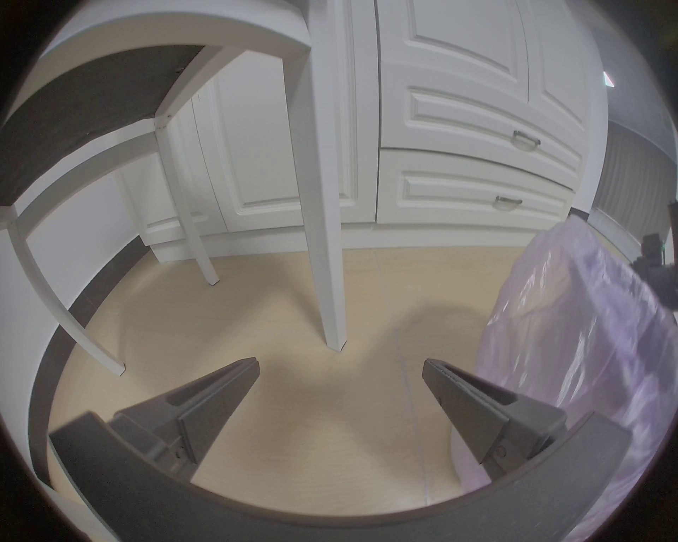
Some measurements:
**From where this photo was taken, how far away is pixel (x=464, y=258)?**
0.462 m

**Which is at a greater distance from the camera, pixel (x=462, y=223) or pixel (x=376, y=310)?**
Pixel (x=462, y=223)

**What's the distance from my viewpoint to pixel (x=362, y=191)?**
0.401 m

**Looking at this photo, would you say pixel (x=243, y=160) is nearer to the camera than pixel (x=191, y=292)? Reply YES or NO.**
YES

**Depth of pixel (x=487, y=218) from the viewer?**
0.433 m

